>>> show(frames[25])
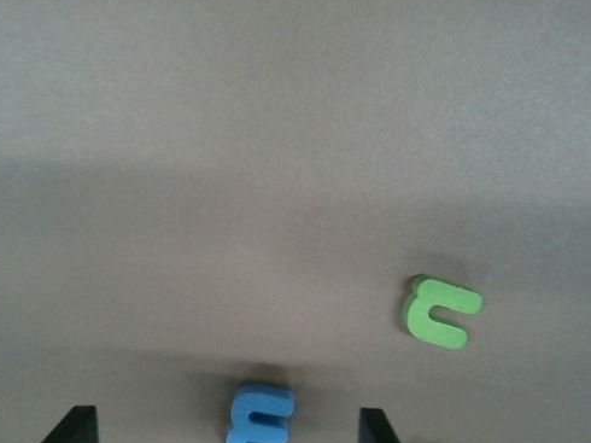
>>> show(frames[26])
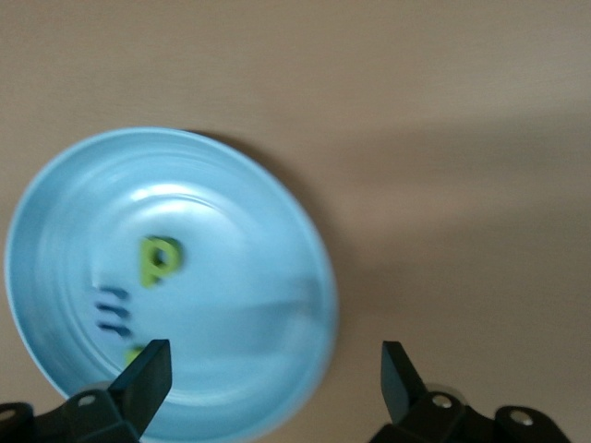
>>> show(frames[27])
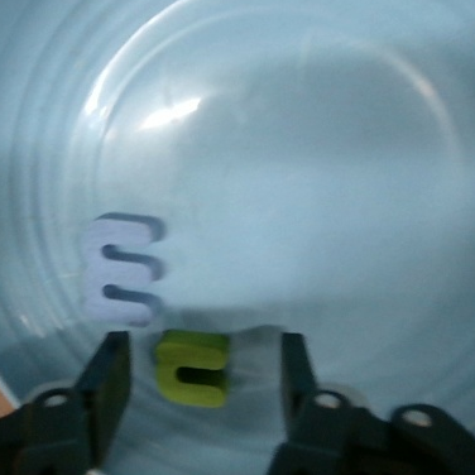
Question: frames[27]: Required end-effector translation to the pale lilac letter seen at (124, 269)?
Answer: 2.5 cm left, then 3.7 cm up, then 0.2 cm back.

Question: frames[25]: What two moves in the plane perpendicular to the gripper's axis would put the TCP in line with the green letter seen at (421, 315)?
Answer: 7.0 cm right, then 4.1 cm up.

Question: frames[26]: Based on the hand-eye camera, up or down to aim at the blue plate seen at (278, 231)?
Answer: Up.

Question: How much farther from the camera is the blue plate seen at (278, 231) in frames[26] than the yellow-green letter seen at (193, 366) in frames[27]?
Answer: 4.2 cm.

